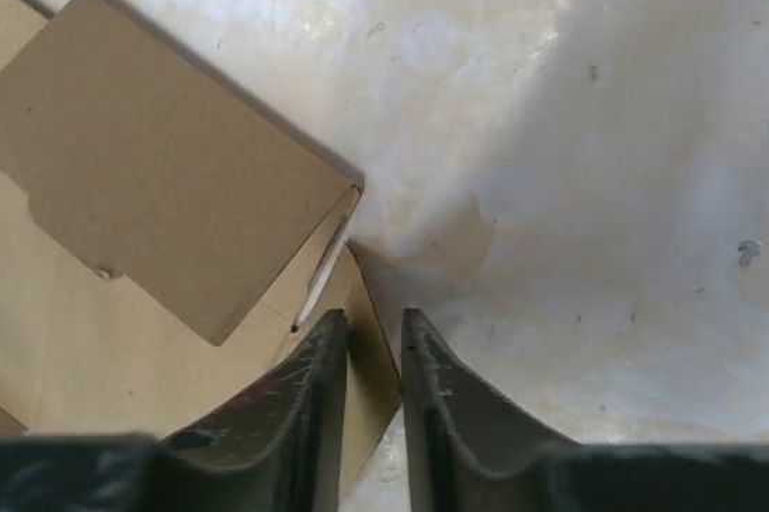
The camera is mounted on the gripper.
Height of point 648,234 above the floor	0 mm
